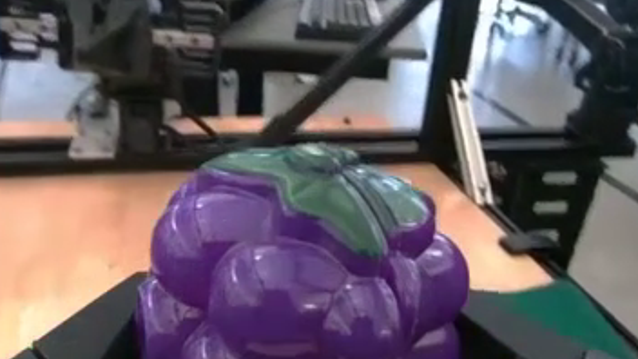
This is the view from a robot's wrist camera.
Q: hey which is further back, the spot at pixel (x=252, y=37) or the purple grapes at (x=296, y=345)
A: The spot at pixel (x=252, y=37).
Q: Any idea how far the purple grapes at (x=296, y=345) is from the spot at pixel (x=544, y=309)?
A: 17 inches.
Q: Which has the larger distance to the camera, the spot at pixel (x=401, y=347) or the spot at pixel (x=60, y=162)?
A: The spot at pixel (x=60, y=162).
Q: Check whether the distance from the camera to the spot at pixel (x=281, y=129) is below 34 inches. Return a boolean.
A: True
